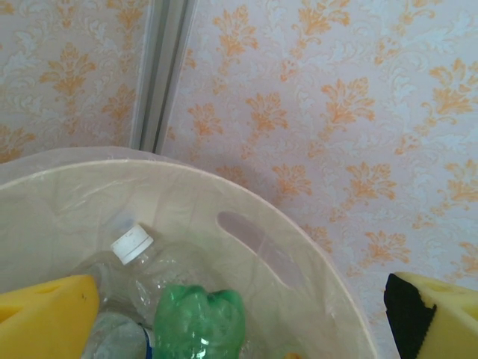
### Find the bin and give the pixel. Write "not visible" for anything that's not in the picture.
(299, 247)

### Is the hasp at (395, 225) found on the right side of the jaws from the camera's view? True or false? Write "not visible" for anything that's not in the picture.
not visible

